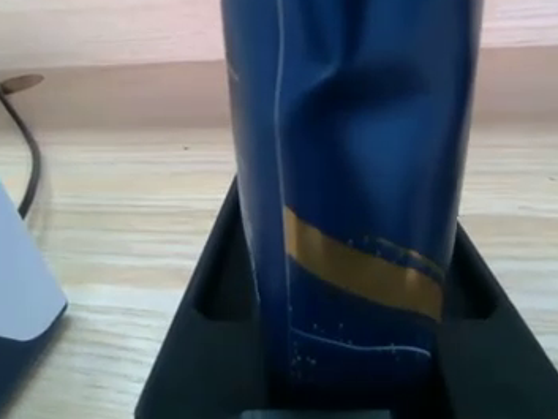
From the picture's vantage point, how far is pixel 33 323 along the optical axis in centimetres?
19.6

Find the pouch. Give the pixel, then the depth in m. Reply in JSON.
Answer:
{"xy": [358, 138], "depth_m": 0.054}

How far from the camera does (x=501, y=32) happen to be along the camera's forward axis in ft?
1.295

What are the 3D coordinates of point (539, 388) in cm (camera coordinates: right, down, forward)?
(3.5, 2.4, 6.9)

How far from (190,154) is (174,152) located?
12 mm

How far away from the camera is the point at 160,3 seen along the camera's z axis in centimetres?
44.8

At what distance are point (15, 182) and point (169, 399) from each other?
30.7 centimetres

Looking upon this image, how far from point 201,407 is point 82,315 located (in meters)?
0.177

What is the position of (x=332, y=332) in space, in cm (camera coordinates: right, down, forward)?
(0.7, 1.6, 6.7)

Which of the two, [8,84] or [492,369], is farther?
[8,84]

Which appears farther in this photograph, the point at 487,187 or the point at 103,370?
the point at 487,187

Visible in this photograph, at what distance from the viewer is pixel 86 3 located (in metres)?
0.467

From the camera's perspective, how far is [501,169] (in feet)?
0.867

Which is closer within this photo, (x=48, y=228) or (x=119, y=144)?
(x=48, y=228)

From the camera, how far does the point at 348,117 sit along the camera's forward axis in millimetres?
53

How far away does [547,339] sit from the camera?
0.593ft

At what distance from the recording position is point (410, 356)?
0.231ft

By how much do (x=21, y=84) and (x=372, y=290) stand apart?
0.508m
